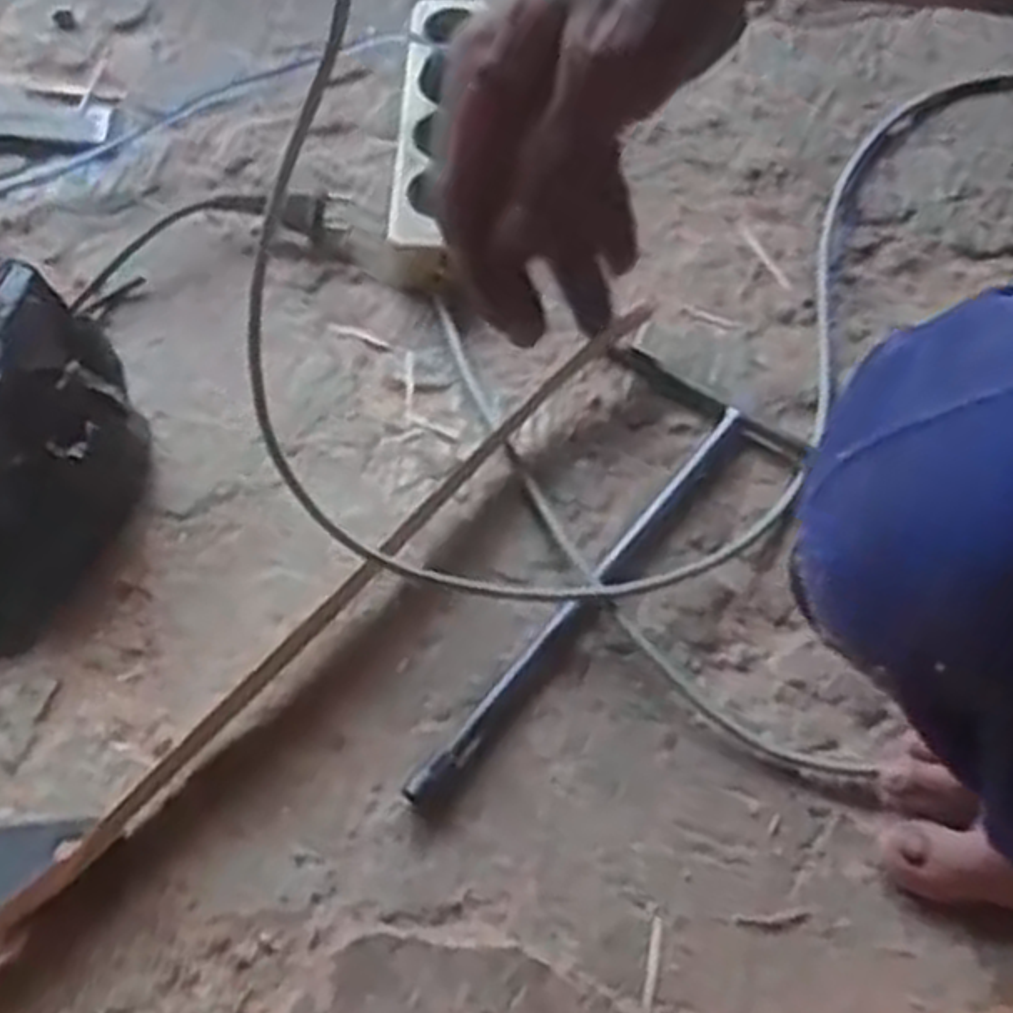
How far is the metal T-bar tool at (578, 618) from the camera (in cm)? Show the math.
Edges: (651, 355), (423, 820)
Real span parallel to the image plane ≈ 26.4 cm
Span in the image = √((651 - 423)² + (820 - 355)²) = 518 px
Focal length ≈ 1280 px
Depth = focal length × real span / span in the image = 1280 × 26.4 / 518 = 65.2 cm
